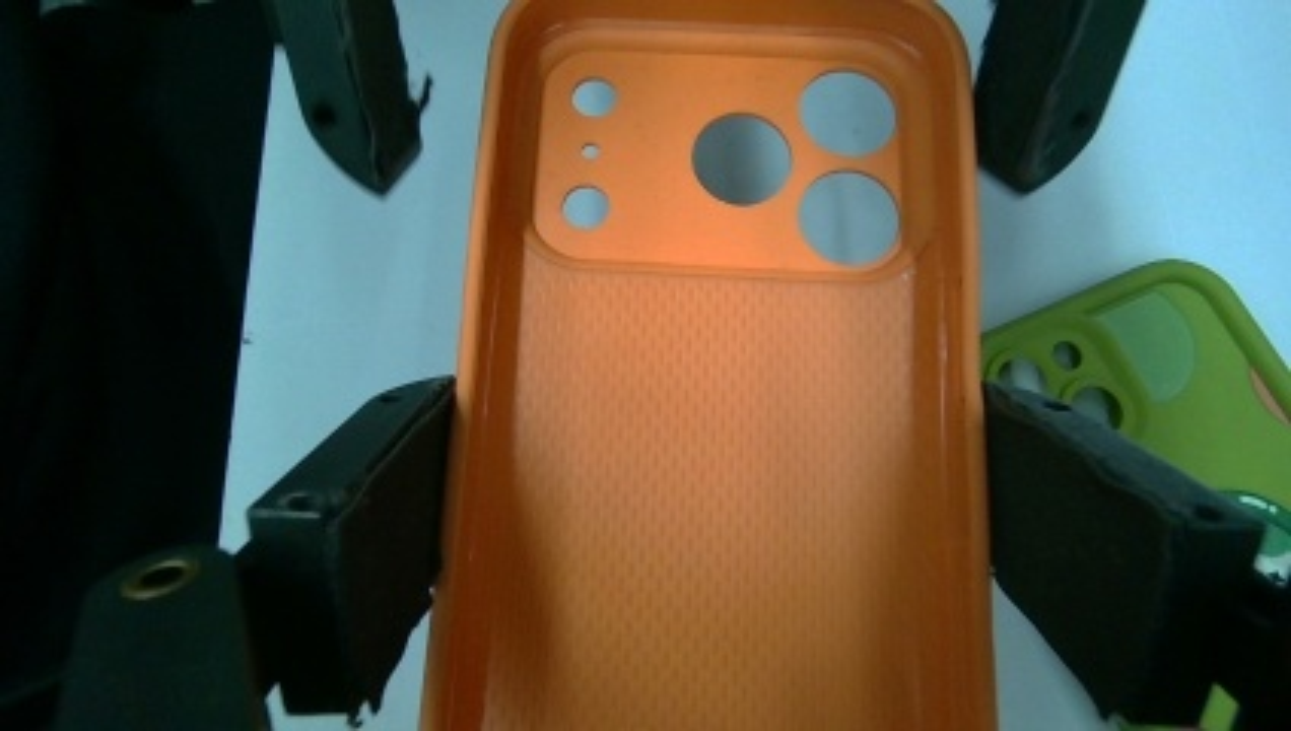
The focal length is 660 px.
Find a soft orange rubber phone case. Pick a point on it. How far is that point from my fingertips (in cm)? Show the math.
Where the fingertips would meet: at (697, 404), depth ≈ 11.2 cm
Soft orange rubber phone case: at (717, 397), depth ≈ 8.9 cm
Forward = object depth - fingertip depth = 8.9 - 11.2 = -2.3 cm
Right of the fingertips ≈ 0.1 cm
Down from the fingertips ≈ -0.2 cm
Distance = sqrt(forward^2 + right^2 + down^2) = sqrt((-2.3)^2 + 0.1^2 + (-0.2)^2) = 2.3 cm
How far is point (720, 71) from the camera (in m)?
0.097
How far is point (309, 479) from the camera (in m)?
0.062
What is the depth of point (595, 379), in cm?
8.9
